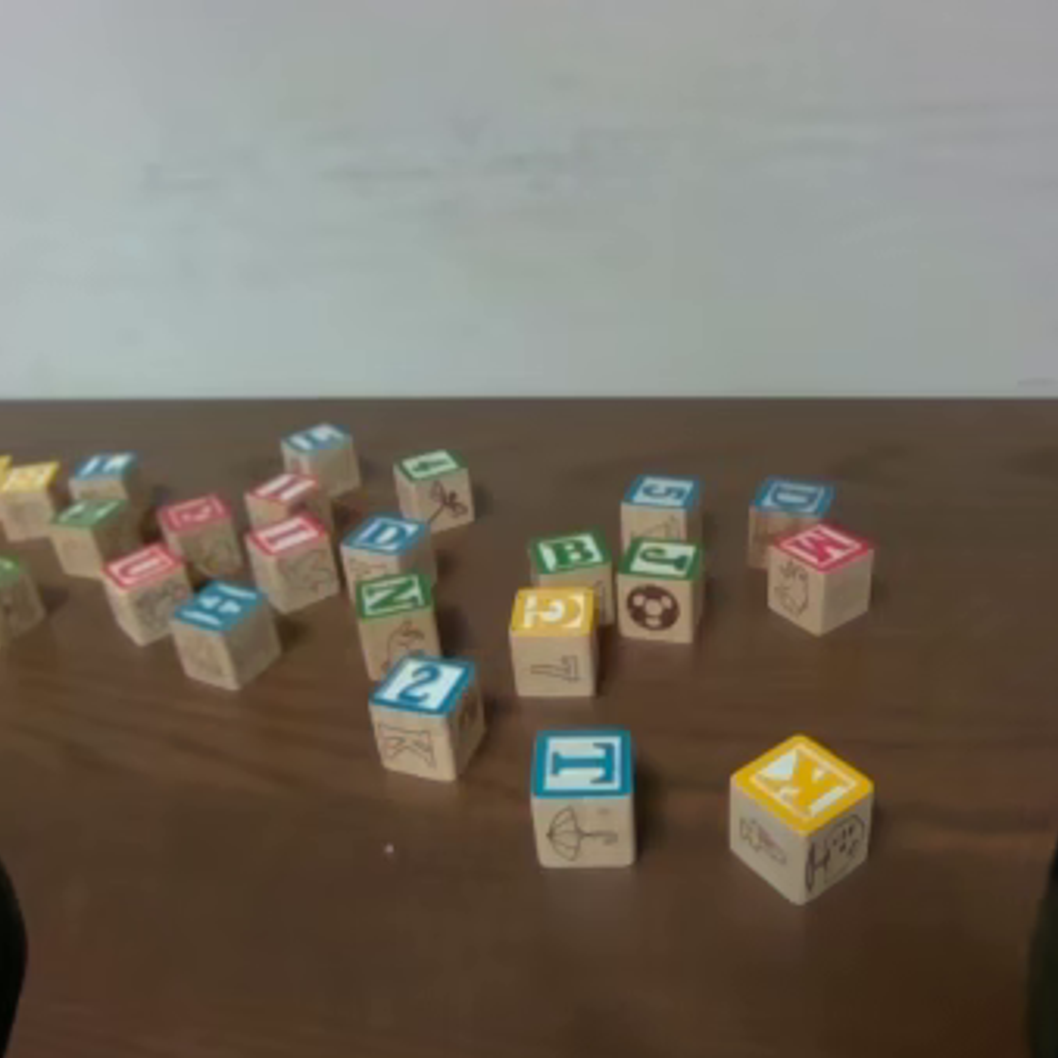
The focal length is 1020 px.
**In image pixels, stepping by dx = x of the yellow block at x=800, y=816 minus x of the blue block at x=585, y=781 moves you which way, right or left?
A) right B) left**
A

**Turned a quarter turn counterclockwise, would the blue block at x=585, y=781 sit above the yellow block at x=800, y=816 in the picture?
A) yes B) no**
B

